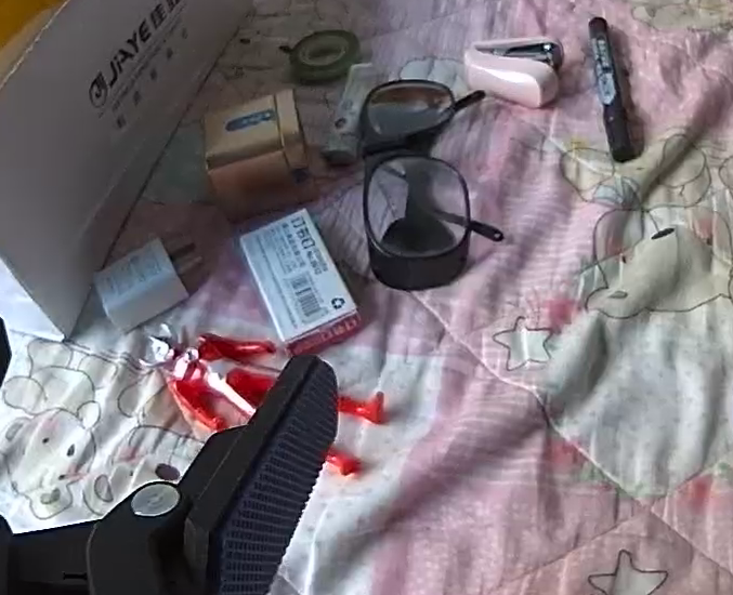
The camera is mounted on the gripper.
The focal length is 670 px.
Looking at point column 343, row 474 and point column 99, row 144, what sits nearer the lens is point column 343, row 474.
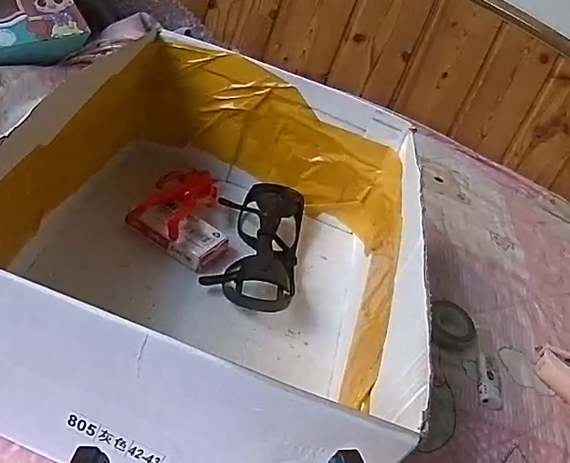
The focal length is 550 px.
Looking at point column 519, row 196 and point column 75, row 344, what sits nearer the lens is point column 75, row 344.
